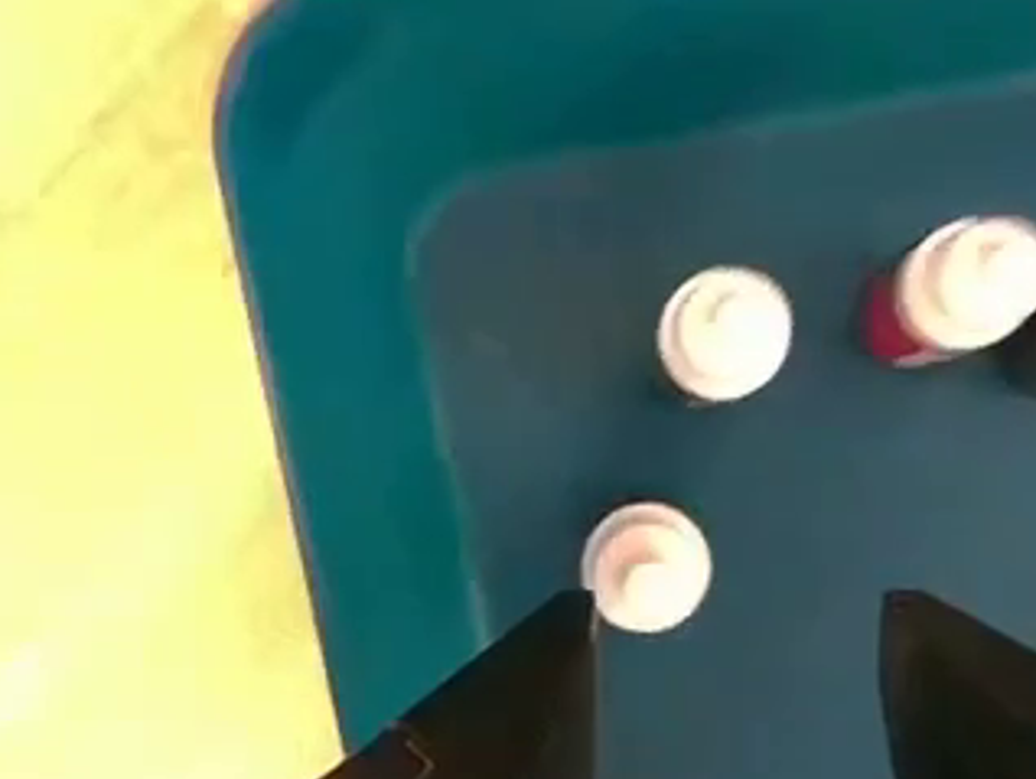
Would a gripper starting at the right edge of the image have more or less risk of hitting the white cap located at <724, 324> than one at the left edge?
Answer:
more
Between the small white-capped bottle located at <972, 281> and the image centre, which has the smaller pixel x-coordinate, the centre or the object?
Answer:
the centre
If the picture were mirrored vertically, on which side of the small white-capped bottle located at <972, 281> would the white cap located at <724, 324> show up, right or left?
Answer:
left
